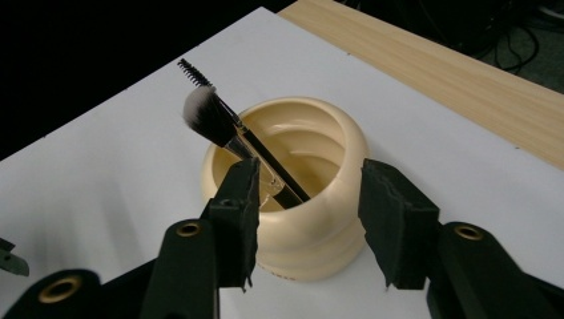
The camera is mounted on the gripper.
Q1. What's the depth of the makeup brush at [220, 125] in this frame, in metres?
A1. around 0.168 m

Q2. Depth of the spot at [79, 249] from the viewer, in metres?
A2. around 0.284 m

Q3. From this vantage point, how far off is the spot at [439, 79], in metres?
A3. around 0.325 m

Q4. Range to the spot at [20, 221], in metres?
A4. around 0.324 m

Q5. Find the depth of the spot at [205, 99]. [metres]
A5. around 0.165 m

